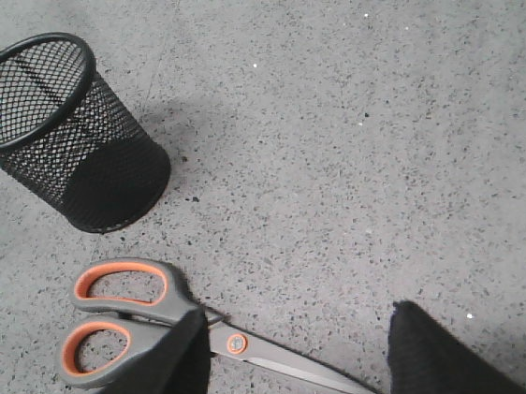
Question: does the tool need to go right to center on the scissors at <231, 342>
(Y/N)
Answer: N

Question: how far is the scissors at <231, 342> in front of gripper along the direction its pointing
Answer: 106 mm

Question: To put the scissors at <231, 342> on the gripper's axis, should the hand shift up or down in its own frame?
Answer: down

